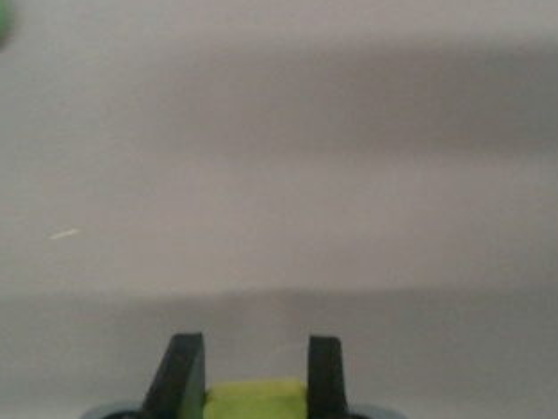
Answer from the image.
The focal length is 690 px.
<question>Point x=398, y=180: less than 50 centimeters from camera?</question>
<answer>Yes</answer>
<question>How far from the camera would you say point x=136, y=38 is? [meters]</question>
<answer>0.176 meters</answer>
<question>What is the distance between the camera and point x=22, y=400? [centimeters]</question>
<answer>21.4 centimeters</answer>
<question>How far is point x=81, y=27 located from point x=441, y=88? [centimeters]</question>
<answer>9.5 centimeters</answer>
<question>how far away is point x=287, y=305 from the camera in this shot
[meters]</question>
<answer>0.201 meters</answer>
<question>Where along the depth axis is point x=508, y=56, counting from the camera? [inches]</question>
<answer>6.9 inches</answer>
